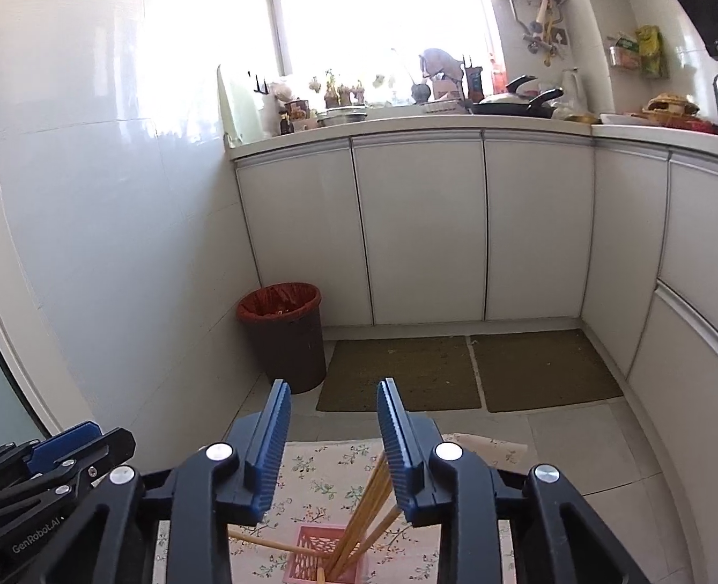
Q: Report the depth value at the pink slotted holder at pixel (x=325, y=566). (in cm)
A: Approximately 26.9 centimeters
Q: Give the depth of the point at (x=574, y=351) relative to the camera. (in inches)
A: Approximately 40.0 inches
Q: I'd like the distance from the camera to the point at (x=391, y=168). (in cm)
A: Approximately 95.6 centimeters
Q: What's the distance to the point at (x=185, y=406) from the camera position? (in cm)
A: Approximately 72.3 centimeters
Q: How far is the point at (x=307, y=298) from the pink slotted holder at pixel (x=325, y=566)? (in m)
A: Approximately 0.875 meters
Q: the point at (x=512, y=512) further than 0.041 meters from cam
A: Yes
